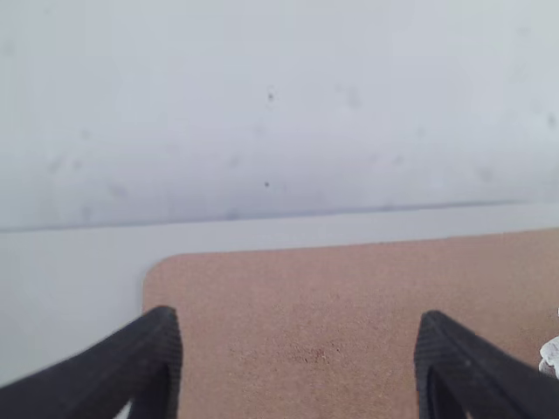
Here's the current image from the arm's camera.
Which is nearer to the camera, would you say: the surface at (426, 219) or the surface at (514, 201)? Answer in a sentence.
Between the surface at (426, 219) and the surface at (514, 201), the one more in the foreground is the surface at (426, 219).
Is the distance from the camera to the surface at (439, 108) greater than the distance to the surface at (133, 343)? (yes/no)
Yes
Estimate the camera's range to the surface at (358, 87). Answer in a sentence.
As far as I can tell, the surface at (358, 87) is 0.696 metres from the camera.
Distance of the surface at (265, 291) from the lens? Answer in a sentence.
Relative to the camera, the surface at (265, 291) sits at a depth of 0.393 metres.
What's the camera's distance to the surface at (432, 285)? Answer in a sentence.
The range from the camera to the surface at (432, 285) is 0.412 metres.
